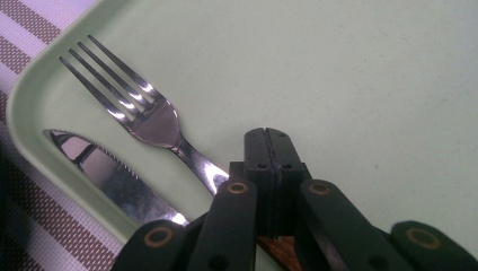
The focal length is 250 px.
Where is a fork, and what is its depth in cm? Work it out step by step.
Position in the image: (151, 122)
Edge pixels: (129, 132), (164, 97)
Size in the image = √((164 - 129)² + (132 - 97)²) = 49 px
Real size ≈ 2.4 cm
Distance from the camera = focal length × real size / size in the image = 250 × 2.4 / 49 = 12.2 cm
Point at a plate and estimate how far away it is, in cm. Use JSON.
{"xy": [348, 73], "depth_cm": 12.9}
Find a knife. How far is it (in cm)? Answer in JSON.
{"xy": [120, 184], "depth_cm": 11.2}
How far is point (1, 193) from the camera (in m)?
0.112
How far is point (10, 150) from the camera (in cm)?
12.1
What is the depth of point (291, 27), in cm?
13.7
